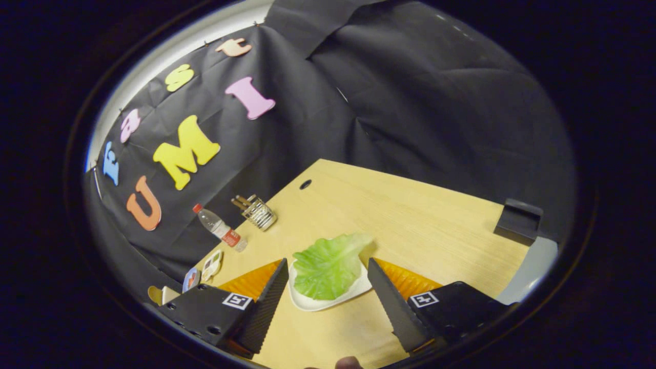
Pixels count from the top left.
Prompt: How far into the scene is the desk at (419,220), counting from the camera? Report lengths in centimeters. Just the number.
Response: 22.1

Prompt: How far into the scene is the utensil holder at (259,212), counting from the camera? Report lengths in centimeters. Just the number.
Response: 46.8

Prompt: How far into the scene is point (358,264), counting from the camera? Report lengths in centimeters. Just the number.
Response: 21.5

Prompt: How far into the scene is the bottle at (220,228), counting from the camera? Report lengths in centimeters. Just the number.
Response: 41.9

Prompt: How far into the scene is point (291,256), counting from the camera? Report lengths in centimeters. Just the number.
Response: 31.3

